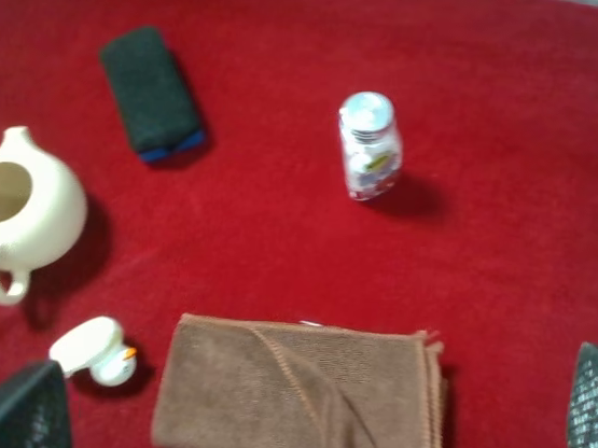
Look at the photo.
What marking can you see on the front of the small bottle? A printed label with a yellowish-green patch
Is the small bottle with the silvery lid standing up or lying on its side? The small bottle is standing upright.
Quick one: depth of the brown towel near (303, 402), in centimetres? Approx. 39.9 cm
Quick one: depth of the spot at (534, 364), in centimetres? Approx. 41.9 cm
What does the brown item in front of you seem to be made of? It seems to be made of soft cloth.
